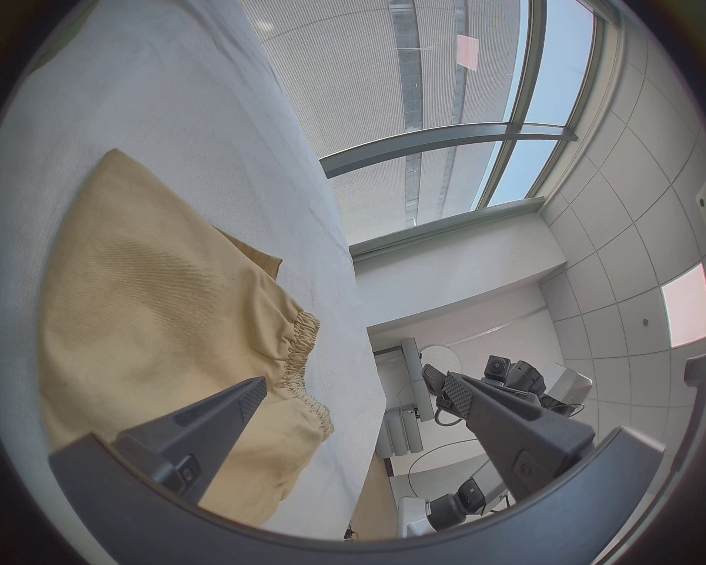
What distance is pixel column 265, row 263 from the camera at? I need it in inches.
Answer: Pixel column 265, row 263 has a depth from the camera of 9 in.
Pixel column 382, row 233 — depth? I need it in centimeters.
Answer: Relative to the camera, pixel column 382, row 233 sits at a depth of 212 cm.
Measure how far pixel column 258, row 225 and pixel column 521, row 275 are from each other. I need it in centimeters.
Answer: From pixel column 258, row 225 to pixel column 521, row 275 it is 251 cm.
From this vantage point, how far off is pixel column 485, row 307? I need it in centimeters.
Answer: In camera coordinates, pixel column 485, row 307 has a depth of 232 cm.
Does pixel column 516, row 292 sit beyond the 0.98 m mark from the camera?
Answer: Yes
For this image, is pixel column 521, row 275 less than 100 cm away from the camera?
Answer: No
